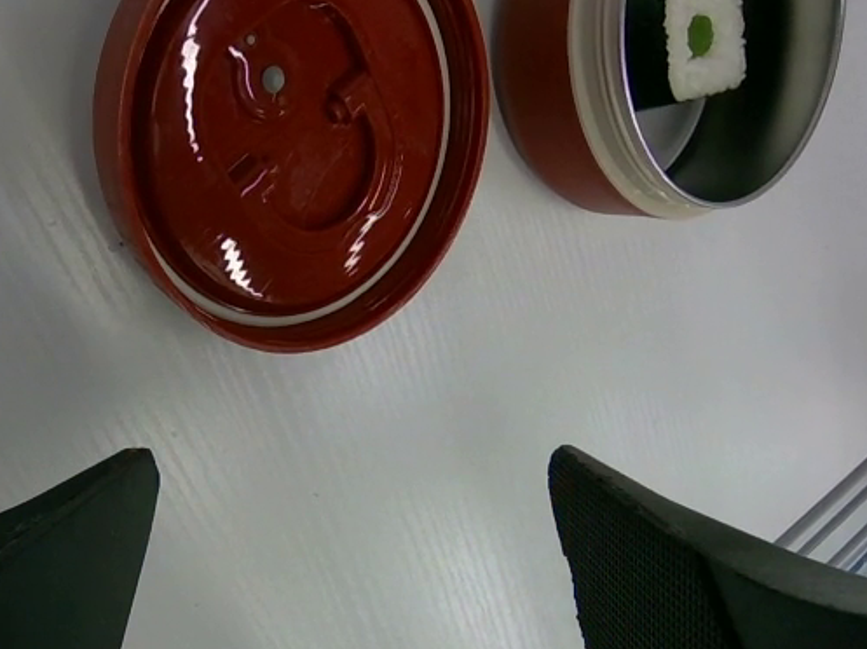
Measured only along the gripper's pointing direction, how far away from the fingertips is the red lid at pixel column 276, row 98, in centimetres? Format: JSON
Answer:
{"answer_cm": 8.8}
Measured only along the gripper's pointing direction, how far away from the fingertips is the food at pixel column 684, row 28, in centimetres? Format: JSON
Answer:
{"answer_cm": 15.9}
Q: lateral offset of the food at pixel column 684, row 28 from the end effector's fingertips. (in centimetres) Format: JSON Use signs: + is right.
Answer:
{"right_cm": 11.4}
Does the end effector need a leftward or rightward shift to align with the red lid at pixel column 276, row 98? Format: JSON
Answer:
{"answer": "left"}
